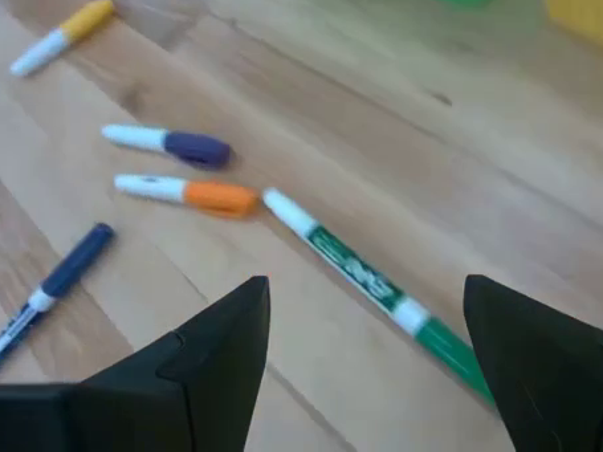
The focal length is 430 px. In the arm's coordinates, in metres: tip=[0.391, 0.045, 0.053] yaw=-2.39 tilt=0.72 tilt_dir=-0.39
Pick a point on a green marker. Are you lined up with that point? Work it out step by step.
Green marker: at (373, 286)
Spot straight below the gripper: (405, 305)
Error right in the picture ≈ -0.012 m
Error up in the picture ≈ 0.007 m
Picture right, in the arm's axes = (cos(yaw), sin(yaw)) = (cos(-2.39), sin(-2.39)) = (-0.731, -0.683)
Picture up, in the arm's axes = (-sin(yaw), cos(yaw)) = (0.683, -0.731)
Move = error right · picture right + error up · picture up = -0.012 · (-0.731, -0.683) + 0.007 · (0.683, -0.731) = (0.014, 0.003) m
New position = tip + move = (0.391, 0.045) + (0.014, 0.003) = (0.405, 0.048) m
Distance to move = √(0.014² + 0.003²) = 0.014 m
Lined up (within 0.02 m)? 0.014 < 0.02, so yes
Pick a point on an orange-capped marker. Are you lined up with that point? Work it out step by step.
Orange-capped marker: at (187, 192)
Spot straight below the gripper: (405, 305)
Error right in the picture ≈ -0.104 m
Error up in the picture ≈ 0.056 m
Picture right, in the arm's axes = (cos(yaw), sin(yaw)) = (cos(-2.39), sin(-2.39)) = (-0.731, -0.683)
Picture up, in the arm's axes = (-sin(yaw), cos(yaw)) = (0.683, -0.731)
Move = error right · picture right + error up · picture up = -0.104 · (-0.731, -0.683) + 0.056 · (0.683, -0.731) = (0.114, 0.030) m
New position = tip + move = (0.391, 0.045) + (0.114, 0.030) = (0.505, 0.075) m
Distance to move = √(0.114² + 0.030²) = 0.118 m
Lined up (within 0.02 m)? 0.118 ≥ 0.02, so no
